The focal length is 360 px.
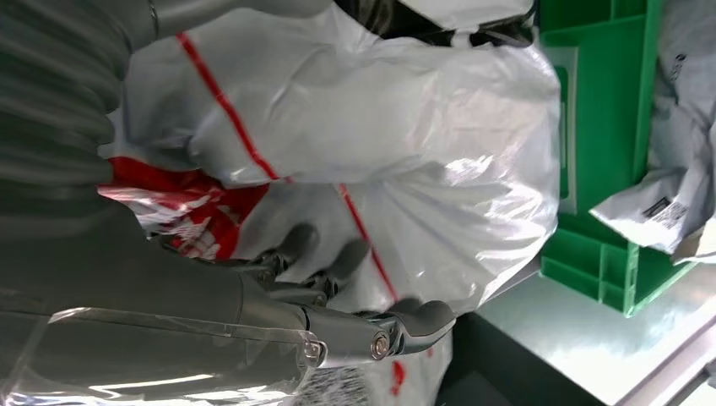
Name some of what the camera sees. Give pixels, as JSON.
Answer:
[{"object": "package", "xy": [380, 128]}]

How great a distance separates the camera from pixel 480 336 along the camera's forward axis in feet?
0.795

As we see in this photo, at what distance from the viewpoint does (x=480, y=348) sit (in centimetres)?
23.4
